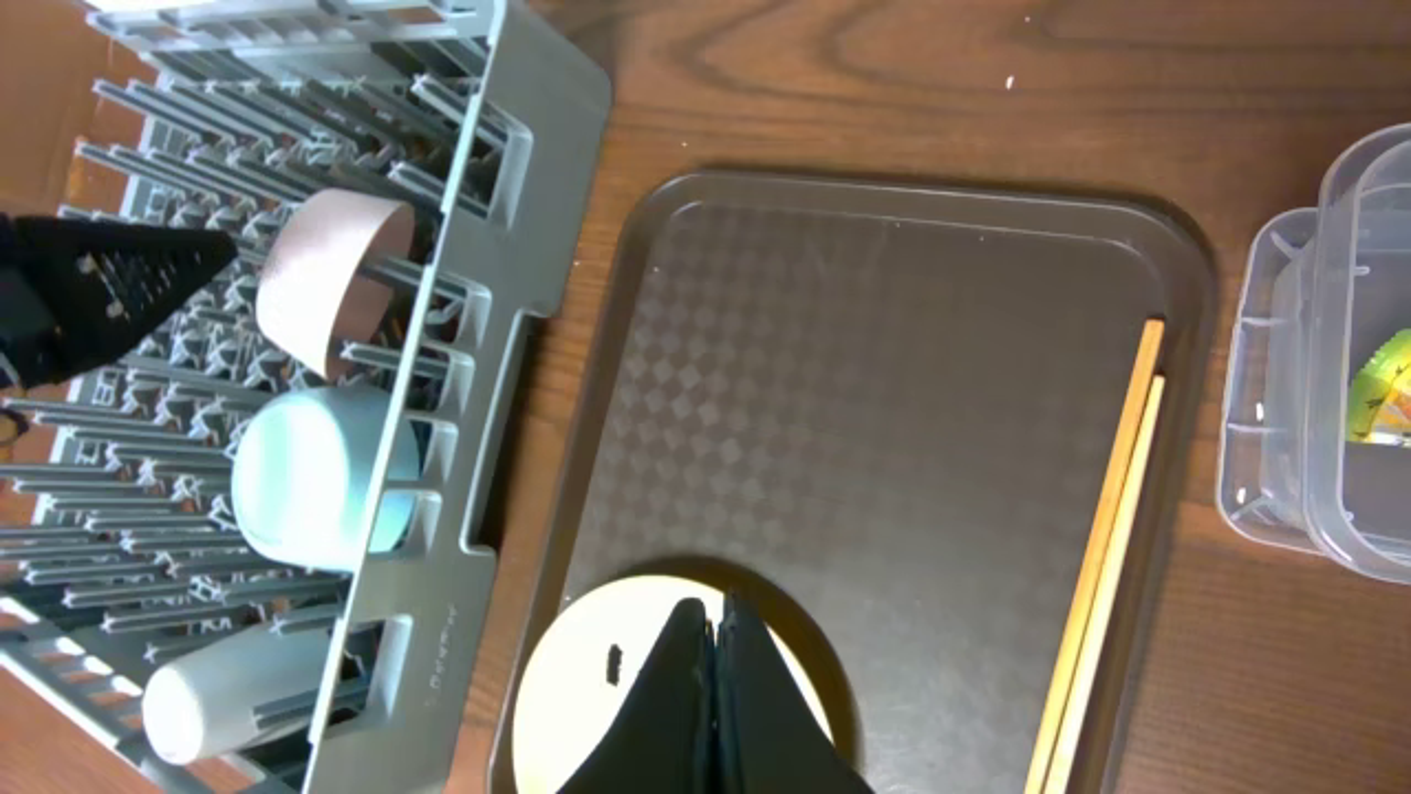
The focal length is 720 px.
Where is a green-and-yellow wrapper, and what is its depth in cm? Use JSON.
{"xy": [1392, 380], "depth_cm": 26.0}
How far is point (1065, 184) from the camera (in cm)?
34.0
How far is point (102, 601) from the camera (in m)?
0.503
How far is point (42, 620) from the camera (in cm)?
55.1
